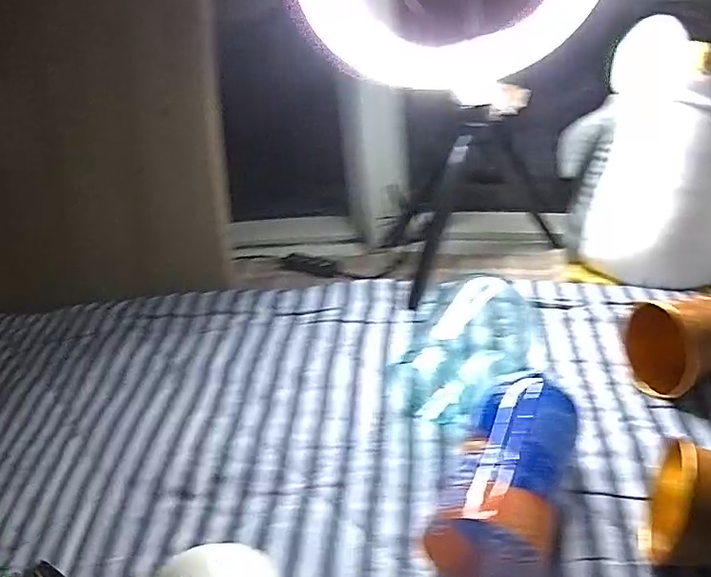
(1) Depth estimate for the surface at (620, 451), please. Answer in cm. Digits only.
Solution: 34.8
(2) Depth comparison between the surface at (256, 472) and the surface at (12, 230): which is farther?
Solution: surface at (12, 230)
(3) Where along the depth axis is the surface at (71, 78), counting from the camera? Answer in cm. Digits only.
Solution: 55.1
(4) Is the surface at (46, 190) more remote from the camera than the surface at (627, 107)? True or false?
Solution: true
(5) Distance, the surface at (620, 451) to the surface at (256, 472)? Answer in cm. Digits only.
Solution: 24.4
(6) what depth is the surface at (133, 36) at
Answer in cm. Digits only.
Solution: 52.8
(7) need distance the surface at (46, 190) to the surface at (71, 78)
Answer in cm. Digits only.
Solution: 12.8
